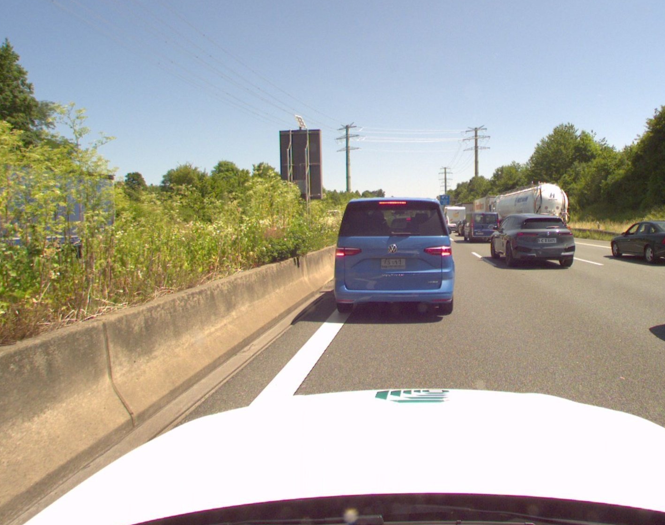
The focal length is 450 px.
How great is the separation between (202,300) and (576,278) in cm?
901

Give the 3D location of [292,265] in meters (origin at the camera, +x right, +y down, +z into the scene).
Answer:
(-0.69, 0.03, 8.87)

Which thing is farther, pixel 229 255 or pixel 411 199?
pixel 229 255

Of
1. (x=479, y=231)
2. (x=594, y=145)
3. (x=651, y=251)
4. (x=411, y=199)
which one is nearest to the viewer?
(x=411, y=199)

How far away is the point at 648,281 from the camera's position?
375 inches

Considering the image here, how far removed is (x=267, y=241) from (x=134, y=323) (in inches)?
168

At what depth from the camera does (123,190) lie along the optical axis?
4.23 meters

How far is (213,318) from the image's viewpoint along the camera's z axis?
564cm

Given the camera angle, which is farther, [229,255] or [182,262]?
[229,255]

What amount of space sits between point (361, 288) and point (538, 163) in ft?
238

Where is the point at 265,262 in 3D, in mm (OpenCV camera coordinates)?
(-1041, -27, 7897)

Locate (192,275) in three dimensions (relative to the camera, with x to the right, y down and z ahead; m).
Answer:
(-1.50, 0.12, 5.43)

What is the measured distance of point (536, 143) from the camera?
69893 millimetres

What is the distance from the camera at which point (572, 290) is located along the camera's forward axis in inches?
345

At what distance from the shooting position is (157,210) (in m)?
4.89

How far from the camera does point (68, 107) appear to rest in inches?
167

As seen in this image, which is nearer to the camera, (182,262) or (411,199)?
(182,262)

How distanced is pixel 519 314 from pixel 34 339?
19.7ft

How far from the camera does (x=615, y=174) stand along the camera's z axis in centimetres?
3926

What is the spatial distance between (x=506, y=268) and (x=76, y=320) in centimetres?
1165

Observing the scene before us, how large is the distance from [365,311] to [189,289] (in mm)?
2799

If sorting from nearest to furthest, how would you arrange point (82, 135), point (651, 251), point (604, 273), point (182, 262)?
point (82, 135), point (182, 262), point (604, 273), point (651, 251)

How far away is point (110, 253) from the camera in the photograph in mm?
4636
